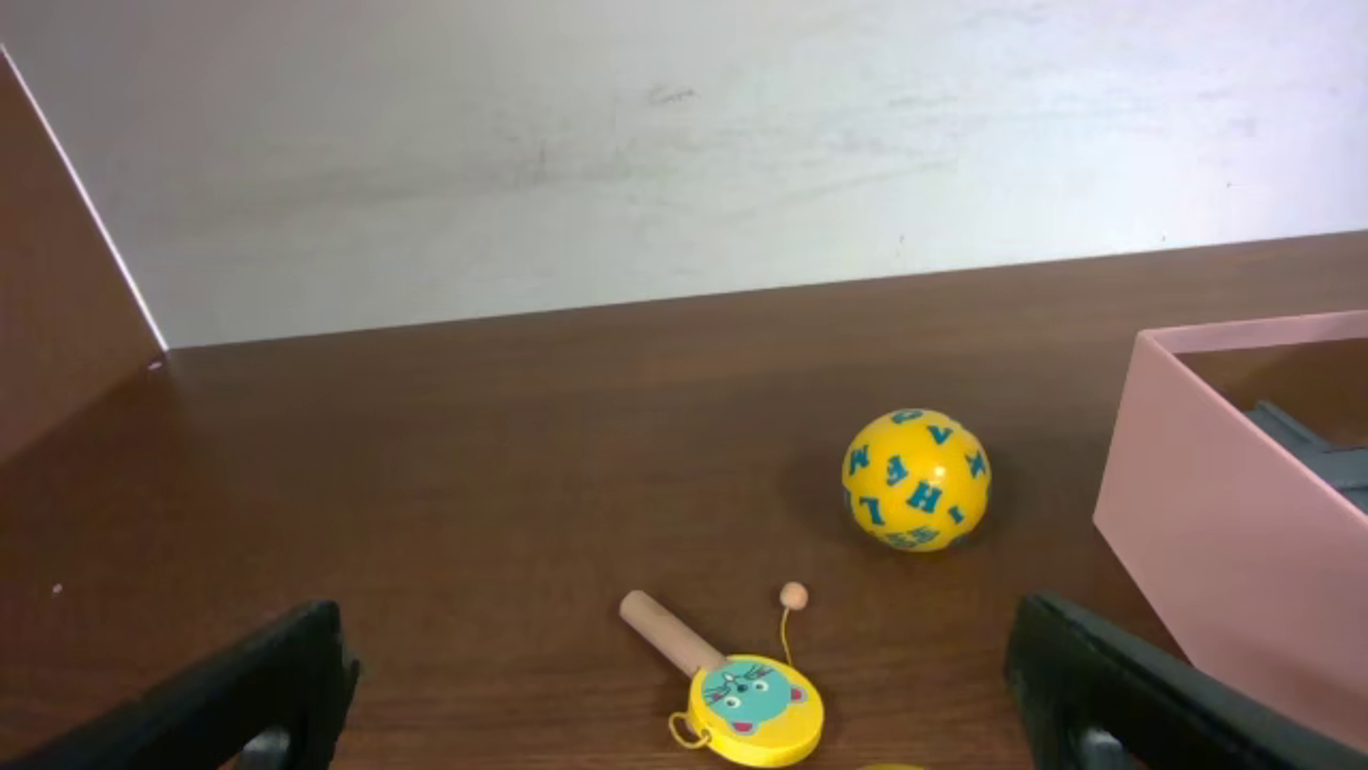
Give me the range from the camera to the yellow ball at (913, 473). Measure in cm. ~31.4 centimetres
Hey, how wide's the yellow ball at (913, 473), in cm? ~6.6 centimetres
